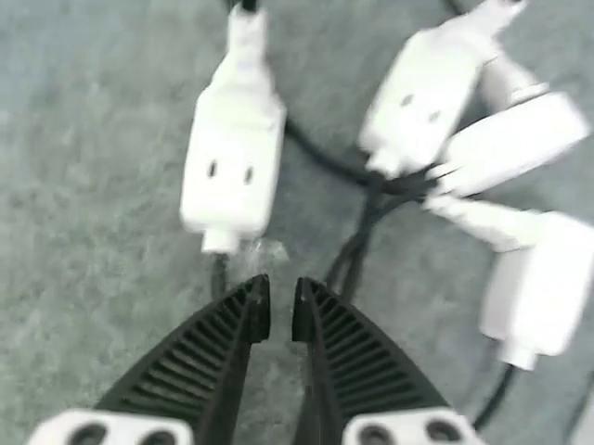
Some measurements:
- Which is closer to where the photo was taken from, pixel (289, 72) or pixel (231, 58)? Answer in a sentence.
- Between pixel (289, 72) and pixel (231, 58), the lens is nearest to pixel (231, 58).
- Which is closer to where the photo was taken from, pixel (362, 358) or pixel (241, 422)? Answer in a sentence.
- Between pixel (362, 358) and pixel (241, 422), the lens is nearest to pixel (362, 358).
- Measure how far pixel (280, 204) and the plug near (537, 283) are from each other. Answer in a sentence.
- In the real scene, pixel (280, 204) and the plug near (537, 283) are separated by 100 mm, point to point.
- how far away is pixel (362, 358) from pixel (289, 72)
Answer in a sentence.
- Measured in 3D, the distance from pixel (289, 72) to pixel (362, 358) is 122 mm.
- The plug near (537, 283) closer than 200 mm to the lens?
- Yes.
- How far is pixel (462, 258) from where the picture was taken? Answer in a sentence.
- The camera sees pixel (462, 258) at a depth of 174 mm.
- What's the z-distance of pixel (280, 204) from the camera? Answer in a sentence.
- Pixel (280, 204) is at a depth of 164 mm.
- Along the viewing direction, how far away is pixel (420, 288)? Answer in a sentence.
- In this image, the depth of pixel (420, 288) is roughly 169 mm.
